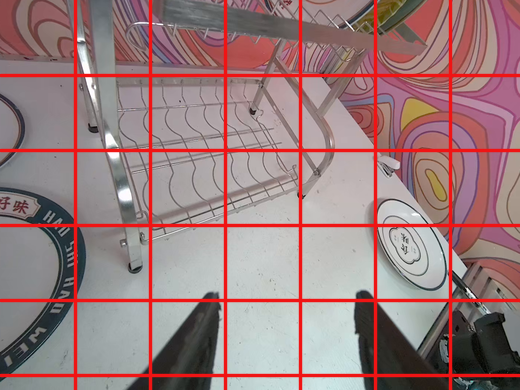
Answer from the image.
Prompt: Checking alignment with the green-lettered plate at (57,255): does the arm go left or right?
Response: Left.

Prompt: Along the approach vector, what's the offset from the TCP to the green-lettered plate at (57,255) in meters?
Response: About 0.158m.

